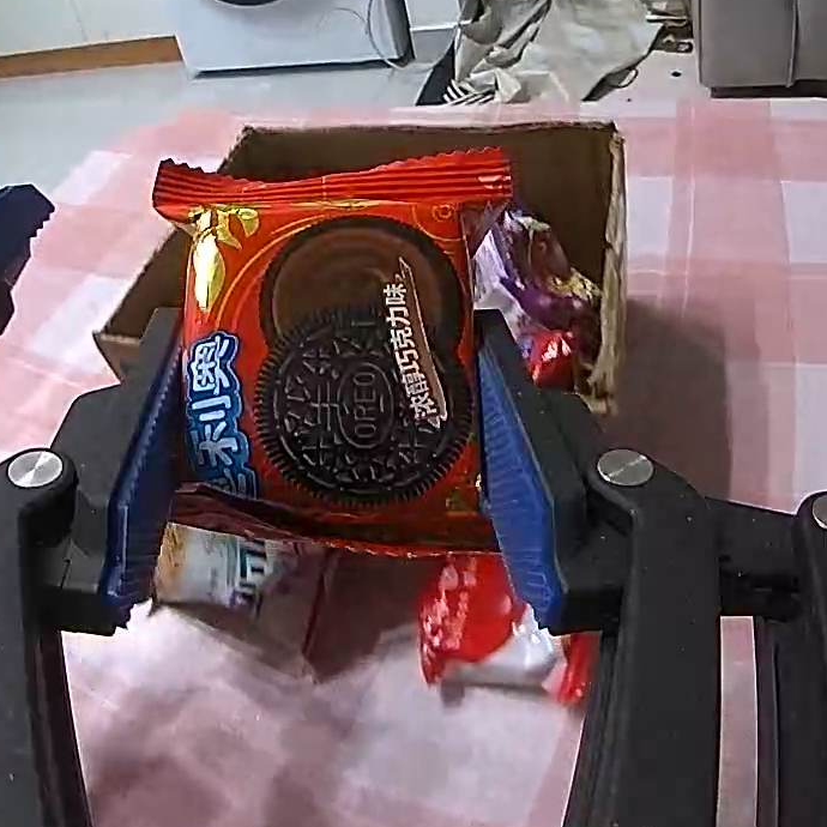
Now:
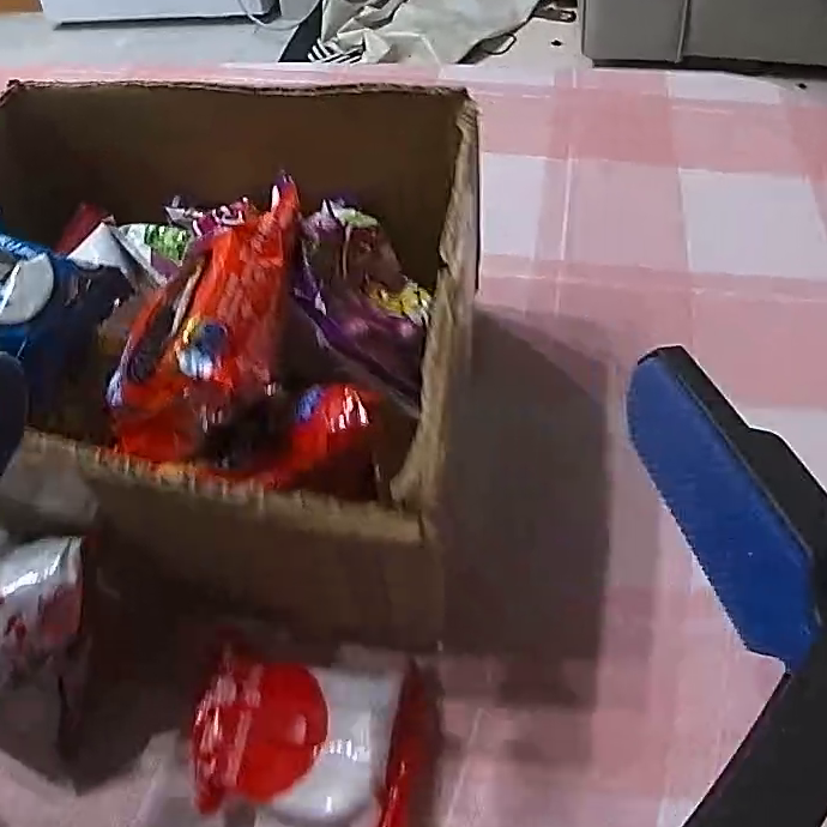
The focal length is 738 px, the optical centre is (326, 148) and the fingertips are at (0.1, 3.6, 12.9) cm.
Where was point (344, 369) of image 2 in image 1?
[539, 330]
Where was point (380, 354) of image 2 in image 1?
[561, 321]
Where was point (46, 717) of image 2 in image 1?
[298, 622]
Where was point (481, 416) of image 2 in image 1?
[632, 372]
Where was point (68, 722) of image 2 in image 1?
[314, 626]
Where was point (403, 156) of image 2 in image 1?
[567, 175]
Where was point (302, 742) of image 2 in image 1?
[508, 614]
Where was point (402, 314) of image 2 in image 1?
[573, 294]
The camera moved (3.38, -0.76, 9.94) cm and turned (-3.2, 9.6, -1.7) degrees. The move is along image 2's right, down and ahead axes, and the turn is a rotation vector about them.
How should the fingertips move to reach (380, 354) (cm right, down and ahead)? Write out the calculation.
Same point in image 1: (561, 321)
Lens distortion: too large to triangulate
Depth ≈ 25.1 cm
Right of the camera ≈ 1.9 cm
Down from the camera ≈ 7.2 cm
Offset = (right, down, depth) - fingertips = (1.9, 7.2, 25.1) - (0.1, 3.6, 12.9) = (1.8, 3.6, 12.2) cm
Would closing now pinch that exact spot? no
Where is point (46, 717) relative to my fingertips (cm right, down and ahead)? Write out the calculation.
Same point in image 1: (298, 622)
Lens distortion: too large to triangulate
Depth ≈ 19.0 cm
Right of the camera ≈ -10.0 cm
Down from the camera ≈ 20.3 cm
Offset = (right, down, depth) - fingertips = (-10.0, 20.3, 19.0) - (0.1, 3.6, 12.9) = (-10.1, 16.7, 6.1) cm
Would closing now pinch that exact spot? no
